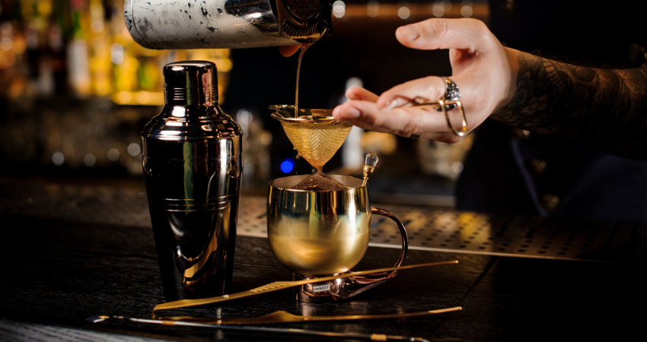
**Find the true width of the shaker lid. Give it in inches. Answer in JSON.**
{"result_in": 1.8}

**how wide the cocktail shaker at (192, 182) is (inches)? Answer in JSON.**
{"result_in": 3.3}

**Give an estimate of the distance between the gold conical strainer at (312, 132) and the gold tongs at (277, 287). Give it in inches. Answer in JSON.**
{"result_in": 5.8}

**Would the gold mug make it through a 9 inches-wide passage? Answer in JSON.**
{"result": true}

**Find the bigger object: the gold tongs at (277, 287) or the cocktail shaker at (192, 182). Answer in JSON.**
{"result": "gold tongs"}

**From where this photo was taken, how far away is the gold conical strainer at (312, 132) (inches)? Answer in JSON.**
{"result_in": 34.9}

**Give the 3D distance separating the gold mug at (325, 235) and the shaker lid at (191, 83). Give it in inches. Answer in JSON.**
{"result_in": 7.1}

